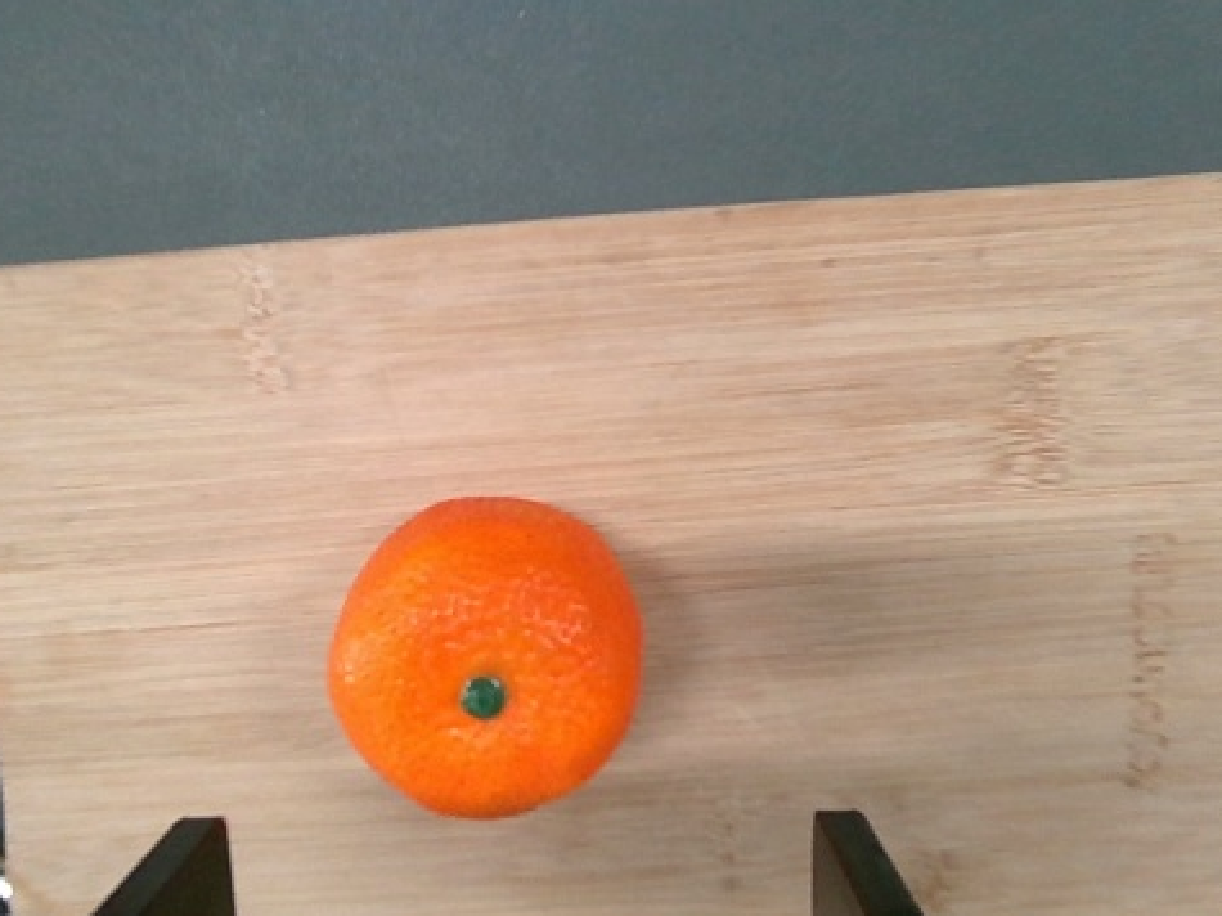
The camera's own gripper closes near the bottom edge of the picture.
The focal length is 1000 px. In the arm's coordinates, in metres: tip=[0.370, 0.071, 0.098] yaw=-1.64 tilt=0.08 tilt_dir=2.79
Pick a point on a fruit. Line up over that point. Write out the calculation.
Fruit: at (487, 644)
Spot straight below the gripper: (542, 777)
Error right in the image ≈ -0.010 m
Error up in the image ≈ 0.028 m
Image right, in the arm's axes = (cos(yaw), sin(yaw)) = (cos(-1.64), sin(-1.64)) = (-0.069, -0.998)
Image up, in the arm's axes = (-sin(yaw), cos(yaw)) = (0.998, -0.069)
Move = error right · image right + error up · image up = -0.010 · (-0.069, -0.998) + 0.028 · (0.998, -0.069) = (0.029, 0.008) m
New position = tip + move = (0.370, 0.071) + (0.029, 0.008) = (0.399, 0.079) m
Distance to move = √(0.029² + 0.008²) = 0.030 m
Already lined up (within 0.02 m)? 0.030 ≥ 0.02, so no
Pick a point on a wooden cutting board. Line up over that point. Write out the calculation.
Wooden cutting board: at (917, 454)
Spot straight below the gripper: (542, 777)
Error right in the image ≈ 0.089 m
Error up in the image ≈ 0.058 m
Image right, in the arm's axes = (cos(yaw), sin(yaw)) = (cos(-1.64), sin(-1.64)) = (-0.069, -0.998)
Image up, in the arm's axes = (-sin(yaw), cos(yaw)) = (0.998, -0.069)
Move = error right · image right + error up · image up = 0.089 · (-0.069, -0.998) + 0.058 · (0.998, -0.069) = (0.052, -0.093) m
New position = tip + move = (0.370, 0.071) + (0.052, -0.093) = (0.422, -0.022) m
Distance to move = √(0.052² + (-0.093)²) = 0.107 m
Already lined up (within 0.02 m)? 0.107 ≥ 0.02, so no
